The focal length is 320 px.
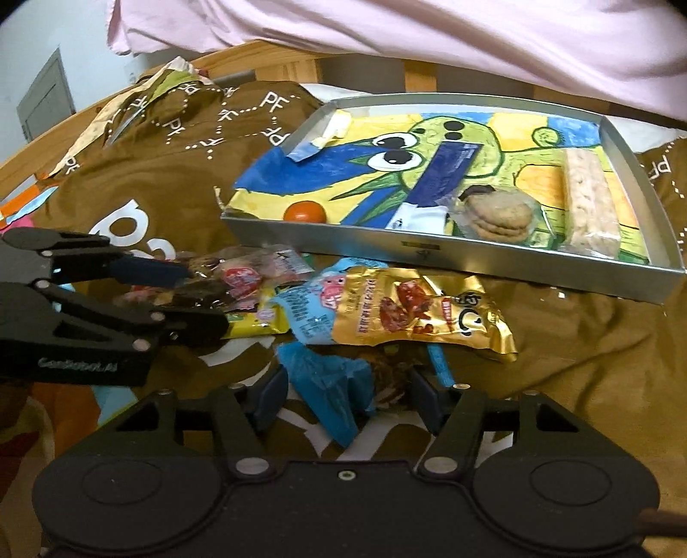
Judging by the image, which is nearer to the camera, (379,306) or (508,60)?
(379,306)

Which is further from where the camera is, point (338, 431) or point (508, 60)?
point (508, 60)

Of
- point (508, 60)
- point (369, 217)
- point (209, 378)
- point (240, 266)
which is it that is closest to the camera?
point (209, 378)

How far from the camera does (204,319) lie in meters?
0.160

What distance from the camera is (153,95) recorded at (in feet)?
1.113

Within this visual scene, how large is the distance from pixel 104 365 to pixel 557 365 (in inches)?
8.29

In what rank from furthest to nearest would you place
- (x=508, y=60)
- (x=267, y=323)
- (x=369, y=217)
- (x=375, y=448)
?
(x=508, y=60)
(x=369, y=217)
(x=267, y=323)
(x=375, y=448)

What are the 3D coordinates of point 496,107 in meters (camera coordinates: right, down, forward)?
(0.176, -0.222, 0.300)

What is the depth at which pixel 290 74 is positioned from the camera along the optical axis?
16.84 inches

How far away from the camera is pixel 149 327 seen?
0.396ft

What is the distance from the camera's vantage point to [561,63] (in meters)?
0.243

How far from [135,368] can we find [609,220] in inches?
10.45

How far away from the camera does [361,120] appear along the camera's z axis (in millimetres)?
366

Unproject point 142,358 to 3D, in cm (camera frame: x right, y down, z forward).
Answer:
(-7.9, 2.4, 10.4)

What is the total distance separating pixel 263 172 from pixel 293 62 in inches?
11.32

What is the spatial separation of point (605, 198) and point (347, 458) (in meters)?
0.231

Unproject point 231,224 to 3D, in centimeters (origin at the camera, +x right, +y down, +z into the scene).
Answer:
(-9.4, -5.8, 24.5)

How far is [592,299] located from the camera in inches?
6.41

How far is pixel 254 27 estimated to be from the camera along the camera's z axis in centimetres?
37.3

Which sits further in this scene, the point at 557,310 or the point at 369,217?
the point at 369,217

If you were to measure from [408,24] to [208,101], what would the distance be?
29.8 centimetres

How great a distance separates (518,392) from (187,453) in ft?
0.495

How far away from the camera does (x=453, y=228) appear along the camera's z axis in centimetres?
20.7
